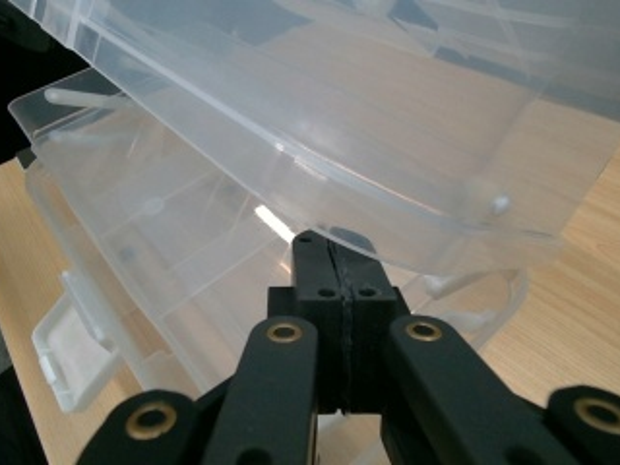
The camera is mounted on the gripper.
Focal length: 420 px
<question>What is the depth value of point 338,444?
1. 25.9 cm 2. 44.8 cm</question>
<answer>1.</answer>
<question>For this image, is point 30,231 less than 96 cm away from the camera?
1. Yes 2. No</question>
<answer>1.</answer>
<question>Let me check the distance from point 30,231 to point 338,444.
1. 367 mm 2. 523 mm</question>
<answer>1.</answer>
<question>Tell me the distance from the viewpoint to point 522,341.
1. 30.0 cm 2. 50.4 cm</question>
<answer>1.</answer>
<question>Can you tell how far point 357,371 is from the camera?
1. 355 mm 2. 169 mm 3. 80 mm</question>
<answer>3.</answer>
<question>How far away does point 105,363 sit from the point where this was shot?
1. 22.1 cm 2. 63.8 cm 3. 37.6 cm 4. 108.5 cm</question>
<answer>1.</answer>
